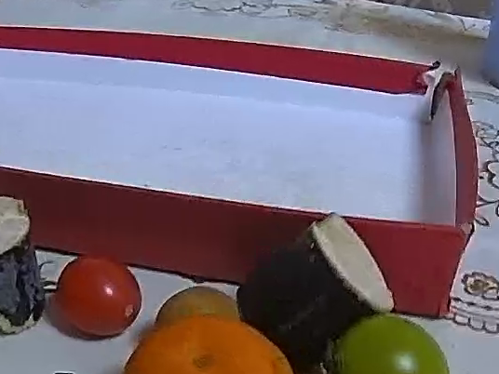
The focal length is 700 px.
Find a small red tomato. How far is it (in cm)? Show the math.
Position in the image: (95, 299)
Endpoints: (57, 283), (138, 310)
Span in the image = sqrt((138 - 57)^2 + (310 - 283)^2) = 85 px
Actual span: about 2.7 cm
Distance from the camera = focal length * actual span / span in the image = 700 * 2.7 / 85 = 22.2 cm
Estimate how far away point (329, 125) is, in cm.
37.1
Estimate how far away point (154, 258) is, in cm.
24.4
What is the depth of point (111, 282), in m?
0.212
